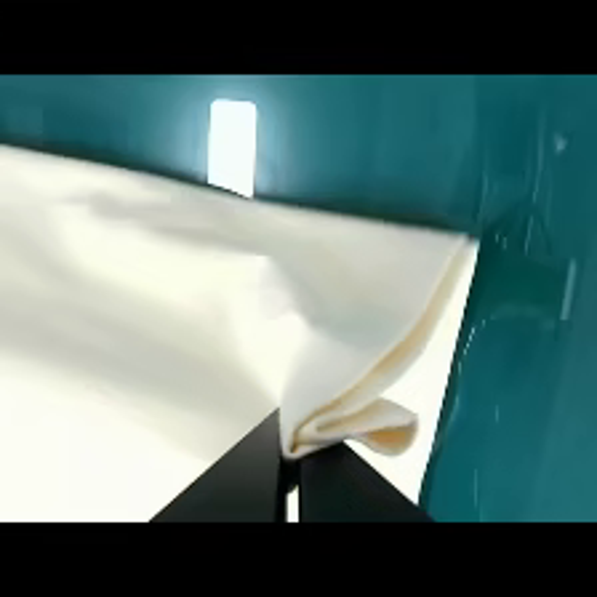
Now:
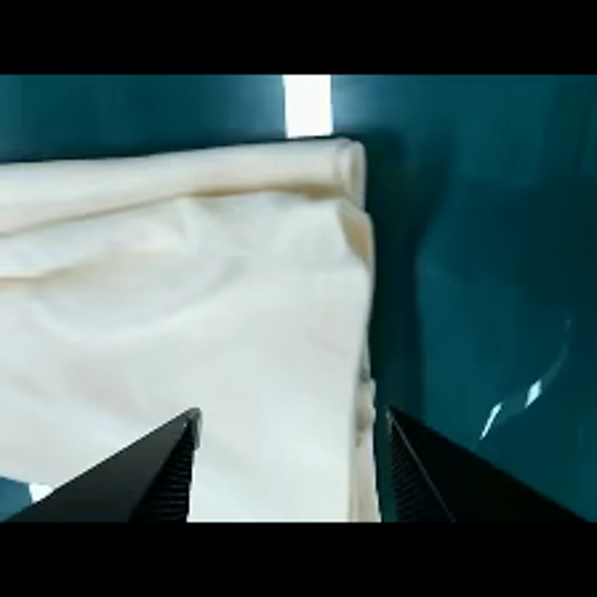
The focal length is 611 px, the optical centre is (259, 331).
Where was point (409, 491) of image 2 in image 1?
on the gripper
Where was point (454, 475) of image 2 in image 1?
on the gripper
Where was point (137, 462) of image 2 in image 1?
on the gripper
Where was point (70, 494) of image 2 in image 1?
on the gripper
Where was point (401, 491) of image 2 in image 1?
on the gripper
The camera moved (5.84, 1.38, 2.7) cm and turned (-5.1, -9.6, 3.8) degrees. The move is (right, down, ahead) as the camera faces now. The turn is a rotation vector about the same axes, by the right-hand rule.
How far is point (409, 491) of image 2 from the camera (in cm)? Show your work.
Same point in image 1: it moves with the camera, so can't triangulate
Depth ≈ 14.4 cm
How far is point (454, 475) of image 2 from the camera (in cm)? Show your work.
Same point in image 1: it moves with the camera, so can't triangulate
Depth ≈ 12.1 cm
